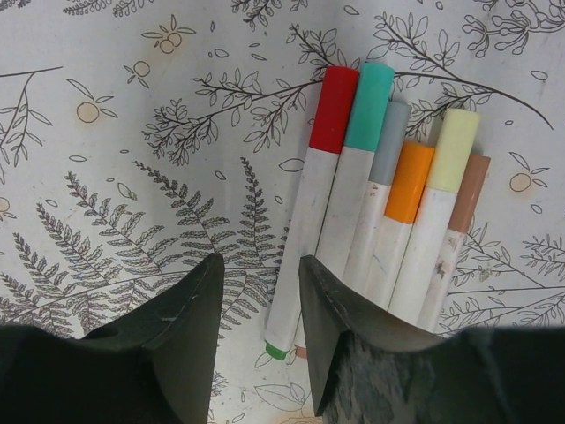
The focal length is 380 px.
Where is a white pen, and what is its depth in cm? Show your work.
Position in the image: (458, 132)
Edge pixels: (418, 211), (449, 220)
Span in pixels = sqrt((449 - 418)^2 + (220 - 211)^2) = 32 px
Physical span ≈ 1.2 cm
Depth = focal length * physical span / span in pixels = 380 * 1.2 / 32 = 14.2 cm
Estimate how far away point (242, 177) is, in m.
0.156
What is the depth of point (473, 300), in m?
0.172
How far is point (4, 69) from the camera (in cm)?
14.4
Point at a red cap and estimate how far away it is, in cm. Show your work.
Position in the image: (341, 77)
Edge pixels: (324, 150), (343, 67)
Span in pixels = sqrt((343 - 324)^2 + (150 - 67)^2) = 85 px
Physical span ≈ 3.0 cm
Depth = focal length * physical span / span in pixels = 380 * 3.0 / 85 = 13.4 cm
